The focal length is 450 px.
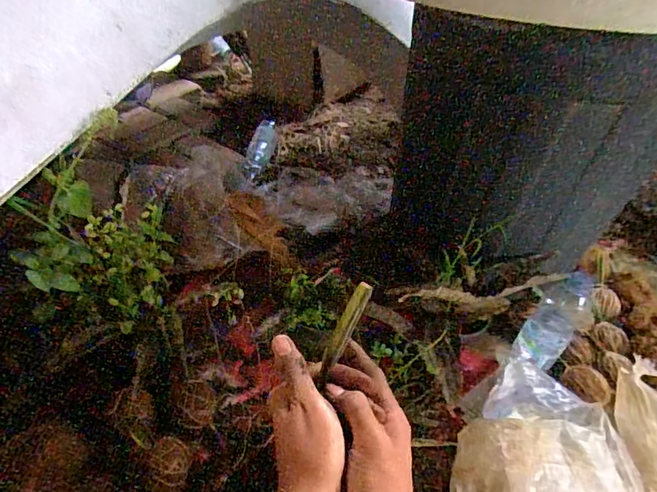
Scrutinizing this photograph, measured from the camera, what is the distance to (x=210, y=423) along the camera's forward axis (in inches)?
27.23

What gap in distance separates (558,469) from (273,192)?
2.549ft

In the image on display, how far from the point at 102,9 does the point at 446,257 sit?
65.9cm

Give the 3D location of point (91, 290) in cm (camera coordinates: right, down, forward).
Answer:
(-34.8, 6.5, 62.6)

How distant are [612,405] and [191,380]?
2.207ft

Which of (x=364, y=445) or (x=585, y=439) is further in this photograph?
(x=585, y=439)

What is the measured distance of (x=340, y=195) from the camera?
111.8 cm

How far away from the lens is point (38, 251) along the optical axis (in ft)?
1.91

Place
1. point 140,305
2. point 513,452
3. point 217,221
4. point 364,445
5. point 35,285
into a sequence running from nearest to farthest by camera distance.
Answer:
1. point 364,445
2. point 513,452
3. point 35,285
4. point 140,305
5. point 217,221

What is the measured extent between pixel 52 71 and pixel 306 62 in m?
0.96

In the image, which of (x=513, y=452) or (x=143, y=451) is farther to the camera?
(x=143, y=451)

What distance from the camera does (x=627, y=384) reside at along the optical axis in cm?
74.8

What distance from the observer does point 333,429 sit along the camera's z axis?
305 mm

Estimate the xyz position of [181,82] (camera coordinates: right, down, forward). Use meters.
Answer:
(-0.502, -0.558, 1.481)

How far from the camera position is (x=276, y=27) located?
1.42 meters

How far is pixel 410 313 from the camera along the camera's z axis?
763 millimetres

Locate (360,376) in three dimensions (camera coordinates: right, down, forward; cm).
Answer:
(2.2, 9.7, 33.7)

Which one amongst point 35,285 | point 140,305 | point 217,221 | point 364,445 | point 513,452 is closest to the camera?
point 364,445

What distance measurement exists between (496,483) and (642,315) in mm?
454

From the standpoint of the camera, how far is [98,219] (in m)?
0.62

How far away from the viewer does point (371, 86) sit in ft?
4.82

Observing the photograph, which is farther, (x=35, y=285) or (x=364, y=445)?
(x=35, y=285)

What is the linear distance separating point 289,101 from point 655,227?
104.7 cm
